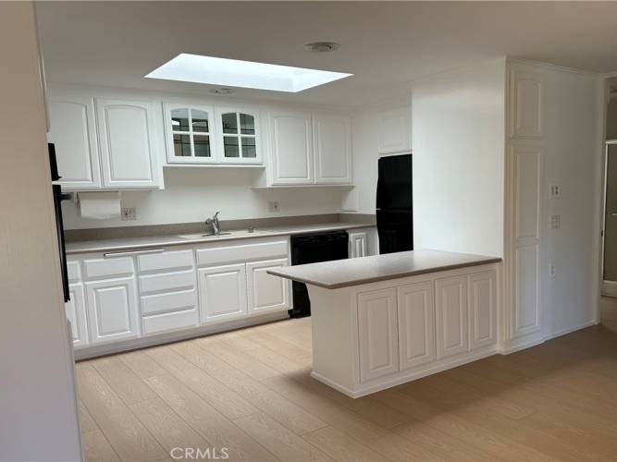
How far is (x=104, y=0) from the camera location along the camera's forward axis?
217cm

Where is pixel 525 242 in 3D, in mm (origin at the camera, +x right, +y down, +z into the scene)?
(1663, 88, 3670)

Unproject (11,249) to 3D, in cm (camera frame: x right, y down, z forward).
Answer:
(-97, 6, 161)

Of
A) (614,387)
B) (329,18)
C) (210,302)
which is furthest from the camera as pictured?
(210,302)

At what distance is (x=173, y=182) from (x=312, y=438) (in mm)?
3089

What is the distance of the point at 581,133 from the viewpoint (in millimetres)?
3967

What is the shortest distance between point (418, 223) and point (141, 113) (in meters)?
2.59

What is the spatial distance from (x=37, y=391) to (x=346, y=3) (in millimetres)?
2043

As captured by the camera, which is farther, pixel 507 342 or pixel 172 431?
pixel 507 342

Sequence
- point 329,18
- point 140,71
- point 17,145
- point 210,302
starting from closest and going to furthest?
1. point 17,145
2. point 329,18
3. point 140,71
4. point 210,302

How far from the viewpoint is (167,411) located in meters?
2.90

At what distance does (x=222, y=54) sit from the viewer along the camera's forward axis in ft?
9.94

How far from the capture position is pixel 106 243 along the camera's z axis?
4.19 m

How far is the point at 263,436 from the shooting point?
256 centimetres

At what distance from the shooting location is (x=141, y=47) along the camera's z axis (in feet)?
9.56

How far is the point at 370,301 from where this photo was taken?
2969mm

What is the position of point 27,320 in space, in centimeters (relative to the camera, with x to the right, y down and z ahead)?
(-95, 30, 165)

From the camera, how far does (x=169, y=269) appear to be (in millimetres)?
4169

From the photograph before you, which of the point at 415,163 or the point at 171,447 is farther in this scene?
the point at 415,163

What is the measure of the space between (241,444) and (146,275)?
2012 mm

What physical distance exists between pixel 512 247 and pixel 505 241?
9 centimetres

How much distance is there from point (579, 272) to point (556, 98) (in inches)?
58.4
